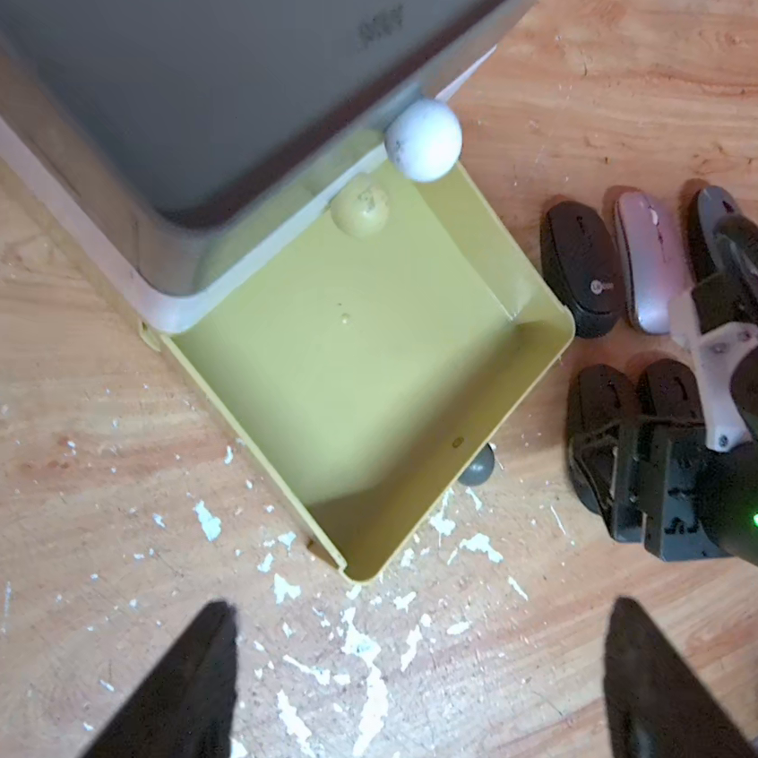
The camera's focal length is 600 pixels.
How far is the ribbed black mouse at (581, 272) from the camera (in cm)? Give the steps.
Actual size ≈ 10.0 cm
Opposite edges: (568, 200), (593, 337)
Size in pixels = √((593 - 568)² + (337 - 200)²) = 139 px
Depth = focal length · actual size / size in pixels = 600 · 10.0 / 139 = 43.2 cm
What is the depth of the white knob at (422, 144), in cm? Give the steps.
Actual size ≈ 2.7 cm
Opposite edges: (396, 166), (456, 116)
Size in pixels = √((456 - 396)² + (166 - 116)²) = 78 px
Depth = focal length · actual size / size in pixels = 600 · 2.7 / 78 = 20.8 cm
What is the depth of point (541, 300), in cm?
41.1
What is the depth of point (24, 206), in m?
0.319
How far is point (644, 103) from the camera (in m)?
0.545
